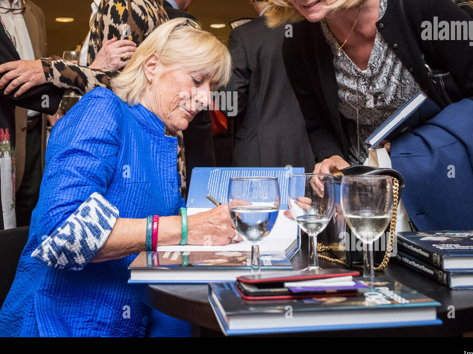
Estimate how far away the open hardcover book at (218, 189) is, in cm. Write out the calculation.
Endpoints: (187, 208), (287, 208)
Physical span ≈ 22.9 cm
Apparent span = 287 − 187 = 100 px
Focal length ≈ 560 px
Distance = focal length × physical span ÷ apparent span = 560 × 22.9 ÷ 100 = 128.2 cm
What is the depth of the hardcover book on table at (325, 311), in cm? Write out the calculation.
Endpoints: (212, 308), (439, 302)
Physical span ≈ 28.3 cm
Apparent span = √((439 − 212)² + (308 − 302)²) = 227 px
Distance = focal length × physical span ÷ apparent span = 560 × 28.3 ÷ 227 = 69.8 cm
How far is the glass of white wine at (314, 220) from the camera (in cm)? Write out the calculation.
Endpoints: (311, 173), (311, 268)
Physical span ≈ 16.2 cm
Apparent span = 268 − 173 = 95 px
Distance = focal length × physical span ÷ apparent span = 560 × 16.2 ÷ 95 = 95.5 cm
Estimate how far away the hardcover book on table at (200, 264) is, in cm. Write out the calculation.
Endpoints: (129, 267), (290, 264)
Physical span ≈ 26.7 cm
Apparent span = √((290 − 129)² + (267 − 264)²) = 161 px
Distance = focal length × physical span ÷ apparent span = 560 × 26.7 ÷ 161 = 92.9 cm
